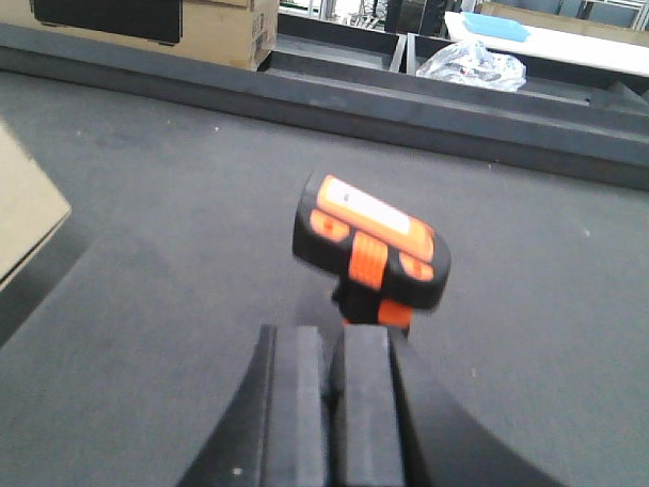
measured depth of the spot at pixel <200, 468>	0.074 meters
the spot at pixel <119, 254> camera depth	0.543 meters
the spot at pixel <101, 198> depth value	0.622 meters
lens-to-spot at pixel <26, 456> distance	0.358 meters
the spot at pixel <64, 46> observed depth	0.856 meters
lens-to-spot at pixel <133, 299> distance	0.491 meters
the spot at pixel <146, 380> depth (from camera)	0.420 meters
